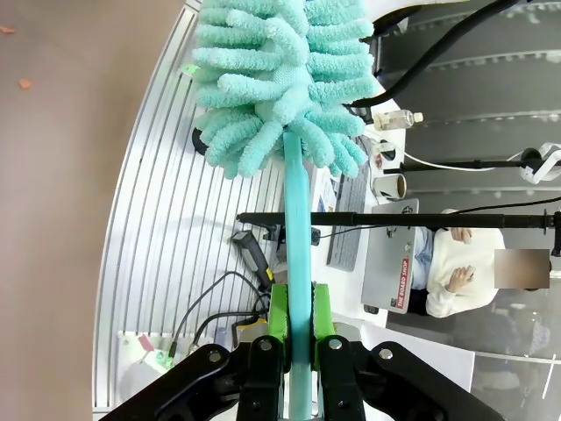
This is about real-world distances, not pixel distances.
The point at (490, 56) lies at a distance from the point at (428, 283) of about 2.15 metres.
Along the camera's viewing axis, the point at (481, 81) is 2.19 metres out.
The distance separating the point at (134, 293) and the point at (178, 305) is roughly 0.11 metres.
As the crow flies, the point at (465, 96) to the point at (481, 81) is 0.21 metres.
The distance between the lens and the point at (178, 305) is 0.67 metres.
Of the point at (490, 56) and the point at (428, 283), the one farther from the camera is the point at (490, 56).
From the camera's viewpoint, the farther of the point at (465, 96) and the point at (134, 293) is the point at (465, 96).
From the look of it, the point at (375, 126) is 1.08 metres from the camera.
